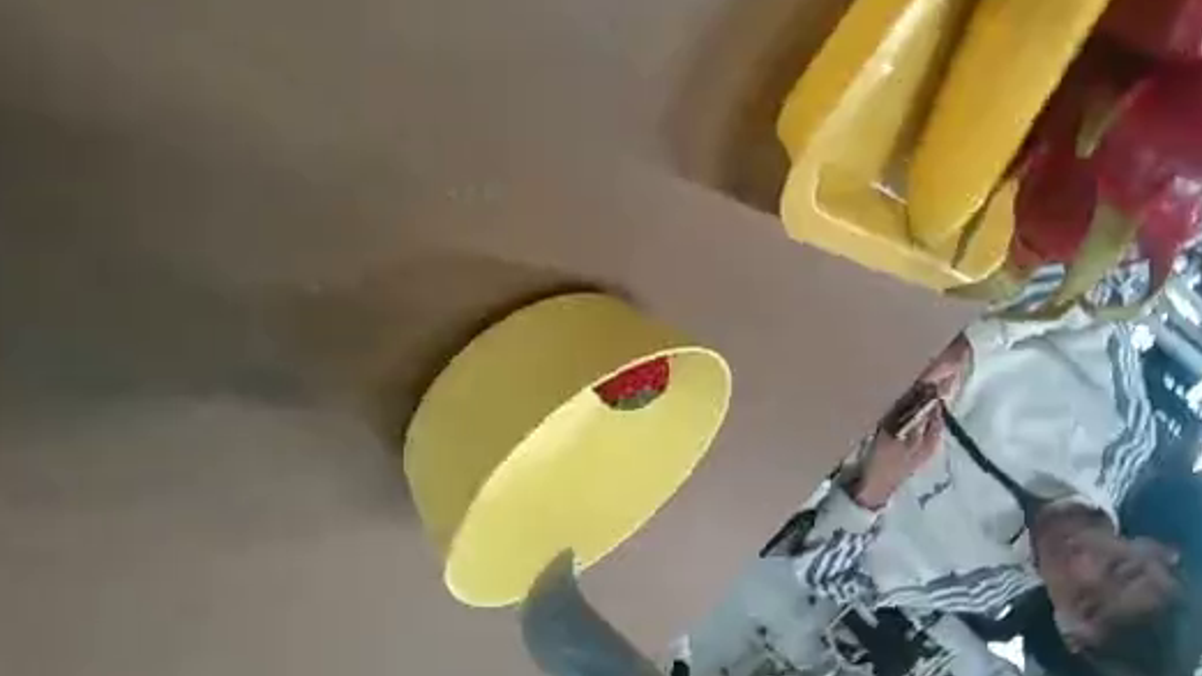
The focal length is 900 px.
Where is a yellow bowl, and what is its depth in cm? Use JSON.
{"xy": [547, 492], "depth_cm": 34.3}
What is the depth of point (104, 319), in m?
0.191
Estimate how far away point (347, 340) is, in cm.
24.4
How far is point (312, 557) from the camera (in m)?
0.307
